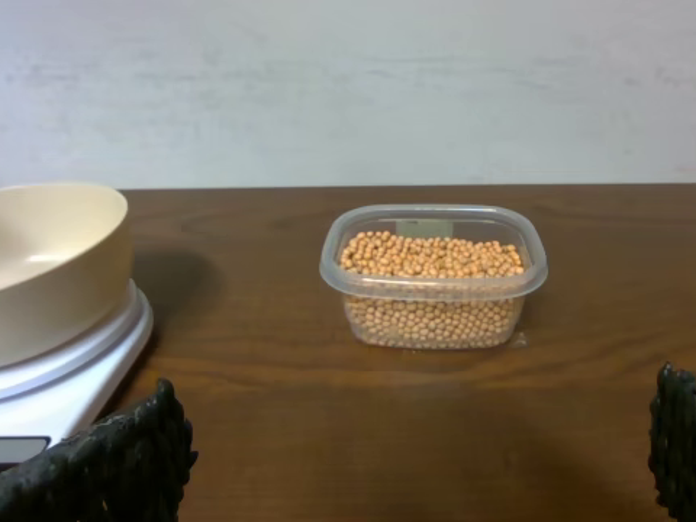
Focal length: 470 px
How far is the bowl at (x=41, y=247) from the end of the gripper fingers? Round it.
40 centimetres.
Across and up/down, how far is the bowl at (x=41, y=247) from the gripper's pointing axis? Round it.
29 centimetres to the left, then 7 centimetres down.
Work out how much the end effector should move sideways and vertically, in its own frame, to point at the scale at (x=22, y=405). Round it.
23 centimetres to the left, then 12 centimetres down.
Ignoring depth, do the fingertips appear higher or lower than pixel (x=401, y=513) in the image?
Higher.
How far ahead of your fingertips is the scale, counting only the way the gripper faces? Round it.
14 centimetres.
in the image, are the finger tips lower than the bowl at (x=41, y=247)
Yes.
